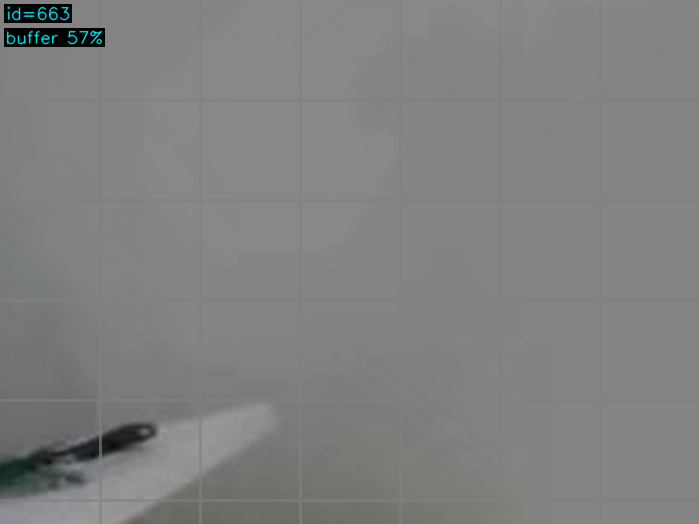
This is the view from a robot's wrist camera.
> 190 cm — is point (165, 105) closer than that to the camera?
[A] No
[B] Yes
[B]
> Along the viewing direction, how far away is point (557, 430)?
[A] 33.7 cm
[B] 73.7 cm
[B]
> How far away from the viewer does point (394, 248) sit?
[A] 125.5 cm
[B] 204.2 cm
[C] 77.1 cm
[C]
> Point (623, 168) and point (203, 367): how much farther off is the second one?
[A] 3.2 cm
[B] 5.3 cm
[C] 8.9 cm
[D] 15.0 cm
[D]
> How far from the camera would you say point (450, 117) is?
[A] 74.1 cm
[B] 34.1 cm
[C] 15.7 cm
[A]
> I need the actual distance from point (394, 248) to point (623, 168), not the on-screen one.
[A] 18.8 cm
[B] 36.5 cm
[A]
